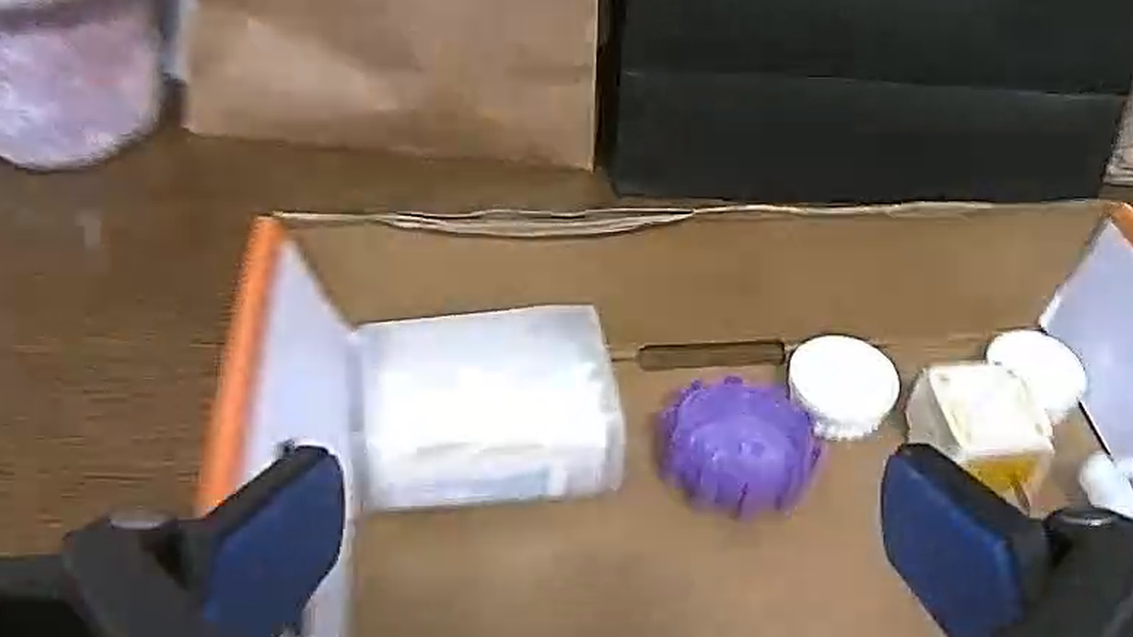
Suppose the lens faces south horizontally: is the purple toothed cap seen at (738,443) more to the west or east of the image centre?
A. east
B. west
B
If the purple toothed cap seen at (738,443) were pushed to the right in the image, would it end up nearer the photo's centre?
A. yes
B. no
B
